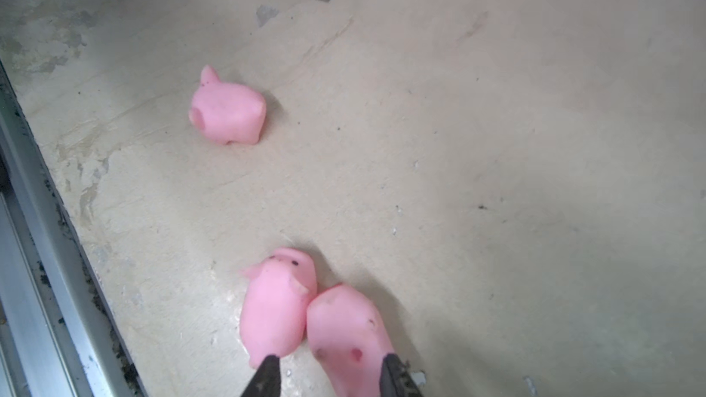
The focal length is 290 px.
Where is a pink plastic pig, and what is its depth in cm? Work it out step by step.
Pixel: (228, 112)
Edges: (194, 94), (260, 130)
Apparent size = √((260 − 194)² + (130 − 94)²) = 75 px
Physical size ≈ 4.0 cm
Depth = focal length × physical size / apparent size = 290 × 4.0 / 75 = 15.5 cm
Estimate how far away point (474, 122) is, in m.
0.158
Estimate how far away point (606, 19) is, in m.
0.163
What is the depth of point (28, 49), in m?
0.231
